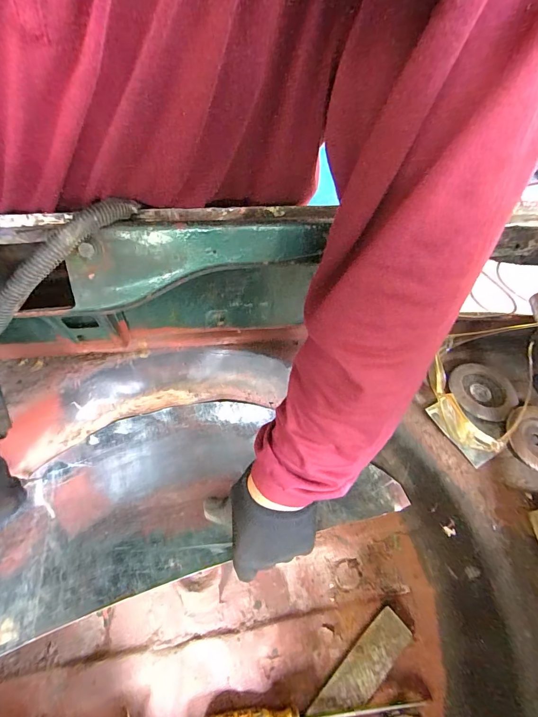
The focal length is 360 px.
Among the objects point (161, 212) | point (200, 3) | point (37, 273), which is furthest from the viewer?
point (161, 212)

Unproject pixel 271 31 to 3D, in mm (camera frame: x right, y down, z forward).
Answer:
(1, -150, 163)

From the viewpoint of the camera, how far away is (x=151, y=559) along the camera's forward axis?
393 millimetres

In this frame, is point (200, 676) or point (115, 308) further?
point (200, 676)

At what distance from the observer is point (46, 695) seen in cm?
37.7

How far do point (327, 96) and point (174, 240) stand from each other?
0.134m

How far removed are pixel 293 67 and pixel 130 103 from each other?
0.085 meters

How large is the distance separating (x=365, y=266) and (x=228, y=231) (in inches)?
4.55

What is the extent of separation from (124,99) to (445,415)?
446mm

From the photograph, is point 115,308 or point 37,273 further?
point 115,308

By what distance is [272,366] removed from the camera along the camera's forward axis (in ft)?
1.753

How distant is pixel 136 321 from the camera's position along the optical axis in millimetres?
414

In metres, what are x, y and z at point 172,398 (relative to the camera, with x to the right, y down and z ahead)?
(-0.159, 0.066, 0.583)

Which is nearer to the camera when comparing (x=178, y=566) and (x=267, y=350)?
(x=178, y=566)

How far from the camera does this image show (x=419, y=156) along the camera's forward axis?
16.2 cm

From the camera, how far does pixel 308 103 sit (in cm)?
19.8

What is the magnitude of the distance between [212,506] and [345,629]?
0.220m

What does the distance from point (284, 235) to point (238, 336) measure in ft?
0.769

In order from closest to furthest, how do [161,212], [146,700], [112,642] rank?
1. [161,212]
2. [146,700]
3. [112,642]

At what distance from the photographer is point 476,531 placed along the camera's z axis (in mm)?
388

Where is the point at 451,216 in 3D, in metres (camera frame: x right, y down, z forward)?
(0.089, -0.069, 0.173)

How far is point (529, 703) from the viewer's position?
0.315 metres

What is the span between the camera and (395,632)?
42.0 centimetres
